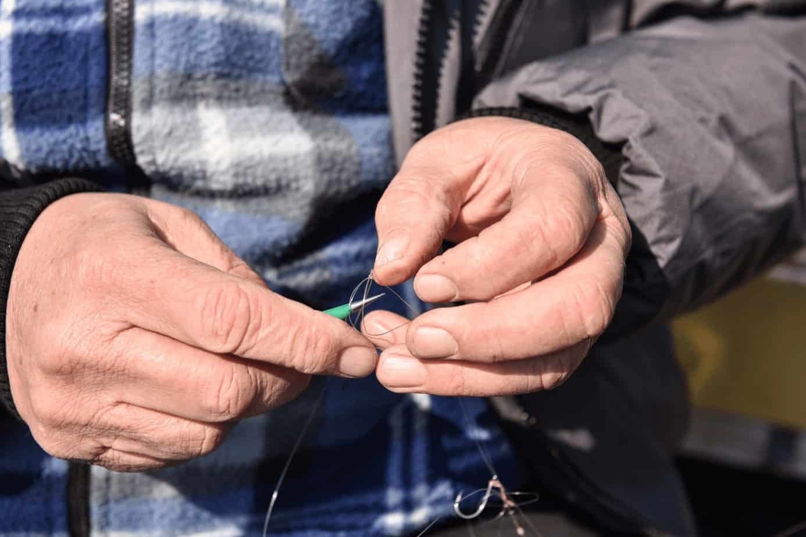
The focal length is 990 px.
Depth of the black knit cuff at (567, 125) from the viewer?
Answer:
356 millimetres
